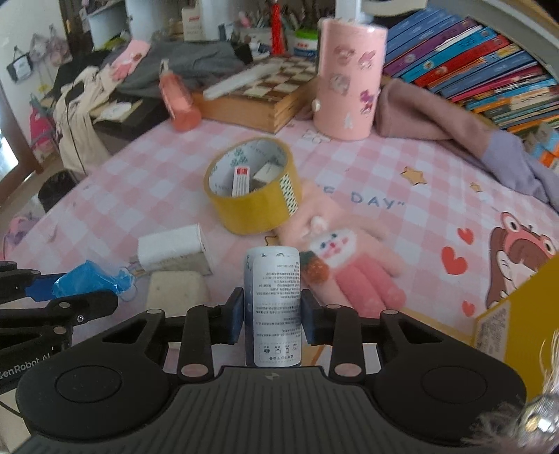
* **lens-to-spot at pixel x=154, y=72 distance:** 40.6 centimeters
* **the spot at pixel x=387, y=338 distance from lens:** 7.2 centimeters
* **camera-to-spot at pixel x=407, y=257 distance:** 21.8 centimeters
